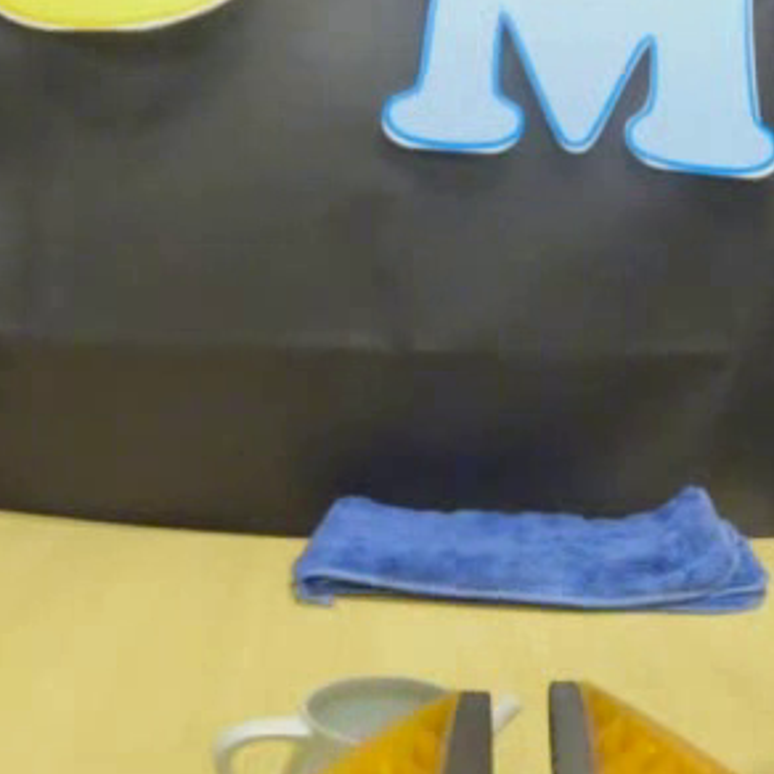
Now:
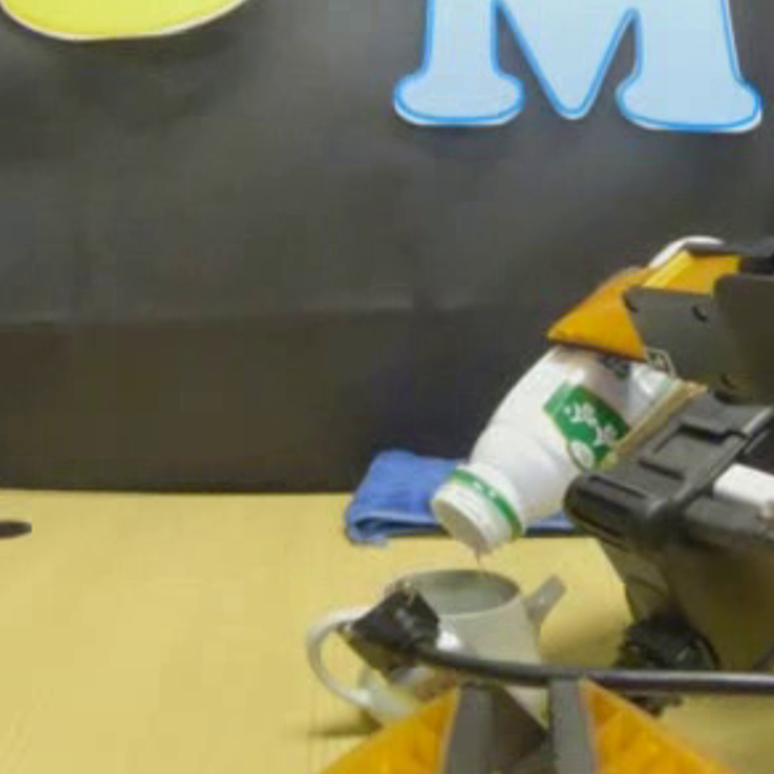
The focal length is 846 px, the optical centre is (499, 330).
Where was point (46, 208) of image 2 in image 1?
[1, 209]
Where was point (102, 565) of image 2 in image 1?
[34, 597]
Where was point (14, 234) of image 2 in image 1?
out of view
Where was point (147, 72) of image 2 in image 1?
[121, 69]
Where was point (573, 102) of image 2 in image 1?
[577, 133]
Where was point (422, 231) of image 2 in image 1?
[401, 263]
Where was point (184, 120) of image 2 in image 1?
[155, 124]
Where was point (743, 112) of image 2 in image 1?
[759, 156]
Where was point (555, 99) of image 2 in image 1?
[557, 128]
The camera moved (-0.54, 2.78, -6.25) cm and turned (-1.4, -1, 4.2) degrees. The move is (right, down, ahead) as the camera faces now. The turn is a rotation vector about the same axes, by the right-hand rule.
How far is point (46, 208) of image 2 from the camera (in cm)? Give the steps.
In image 1: (1, 209)
Lens distortion: too large to triangulate
Depth by eye ~ 70.9 cm
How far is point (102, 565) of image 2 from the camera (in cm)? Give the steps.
In image 1: (34, 597)
Lens distortion: too large to triangulate
Depth by eye ~ 56.5 cm
